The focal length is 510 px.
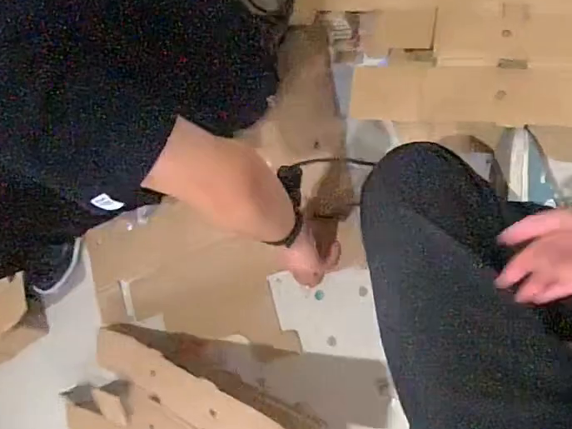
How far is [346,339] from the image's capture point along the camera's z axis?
81.3 centimetres

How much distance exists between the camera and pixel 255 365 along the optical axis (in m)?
0.865

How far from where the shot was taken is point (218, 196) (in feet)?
1.584

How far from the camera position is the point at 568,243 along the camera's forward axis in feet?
1.098

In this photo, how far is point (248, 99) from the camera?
86.6 cm

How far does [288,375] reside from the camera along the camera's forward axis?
0.840 metres

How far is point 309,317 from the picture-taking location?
0.833 m

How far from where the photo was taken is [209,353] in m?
0.903
